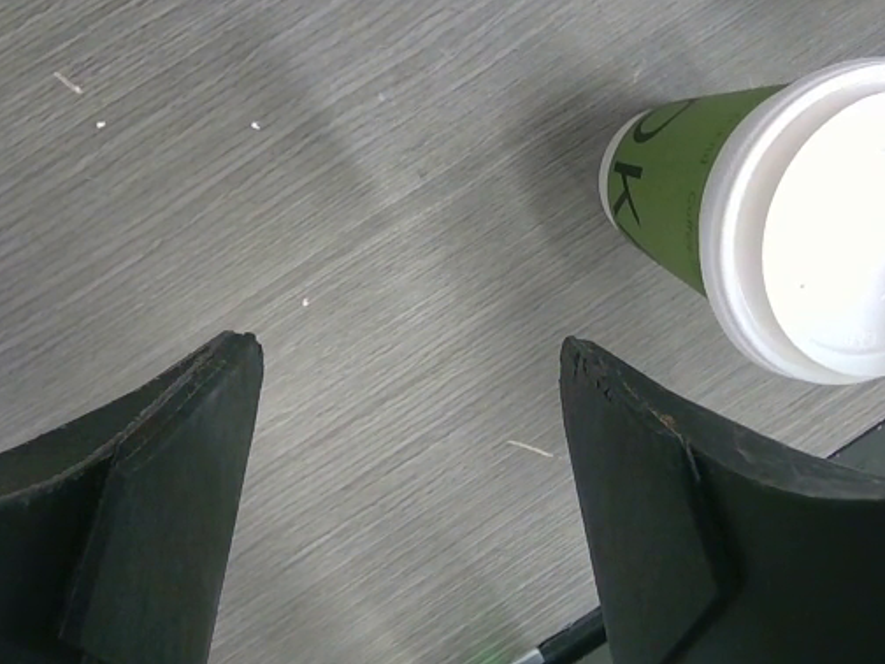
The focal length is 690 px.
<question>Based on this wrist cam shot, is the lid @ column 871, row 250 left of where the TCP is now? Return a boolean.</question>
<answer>false</answer>
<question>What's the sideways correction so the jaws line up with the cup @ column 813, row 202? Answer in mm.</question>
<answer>104 mm to the right</answer>
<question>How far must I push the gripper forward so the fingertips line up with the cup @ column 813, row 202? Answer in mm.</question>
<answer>42 mm</answer>
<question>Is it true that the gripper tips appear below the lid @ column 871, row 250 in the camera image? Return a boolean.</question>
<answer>true</answer>
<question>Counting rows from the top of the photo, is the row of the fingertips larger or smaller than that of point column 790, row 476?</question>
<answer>smaller</answer>
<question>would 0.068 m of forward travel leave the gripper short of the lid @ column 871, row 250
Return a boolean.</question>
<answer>false</answer>
